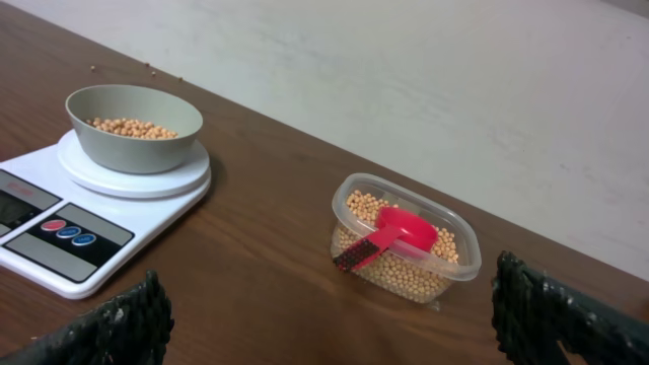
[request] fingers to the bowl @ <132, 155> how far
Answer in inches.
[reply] about 10.3 inches
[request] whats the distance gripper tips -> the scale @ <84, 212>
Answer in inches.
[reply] about 10.7 inches
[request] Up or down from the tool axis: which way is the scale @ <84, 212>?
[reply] down
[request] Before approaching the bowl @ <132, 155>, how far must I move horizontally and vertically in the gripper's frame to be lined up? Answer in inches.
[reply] 6.6 inches left and 1.1 inches down
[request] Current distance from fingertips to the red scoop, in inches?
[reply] about 9.7 inches
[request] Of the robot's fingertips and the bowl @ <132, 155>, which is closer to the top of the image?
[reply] the bowl @ <132, 155>
